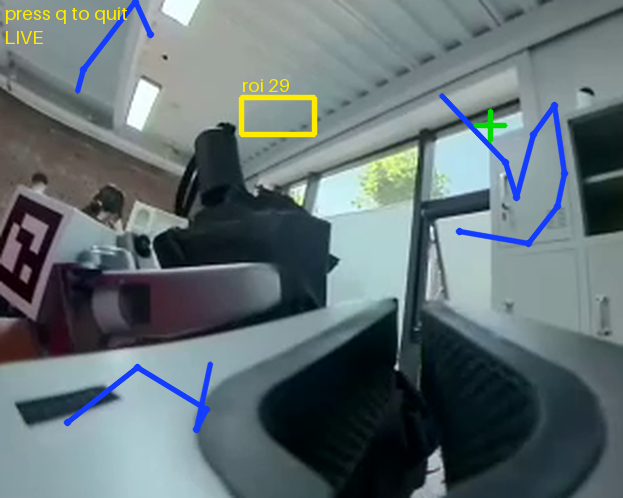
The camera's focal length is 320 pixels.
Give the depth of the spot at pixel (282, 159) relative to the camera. Roughly 12.4 ft from the viewpoint.
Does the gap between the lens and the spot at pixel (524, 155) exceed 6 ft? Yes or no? no
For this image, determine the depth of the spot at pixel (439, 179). About 7.3 ft.
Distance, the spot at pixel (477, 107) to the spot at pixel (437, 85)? Best guess: 1.1 ft.
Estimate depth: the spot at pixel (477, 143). 6.5 ft or so.
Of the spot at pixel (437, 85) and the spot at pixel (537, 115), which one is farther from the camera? It would be the spot at pixel (437, 85).
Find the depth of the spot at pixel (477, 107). 6.1 ft, roughly.
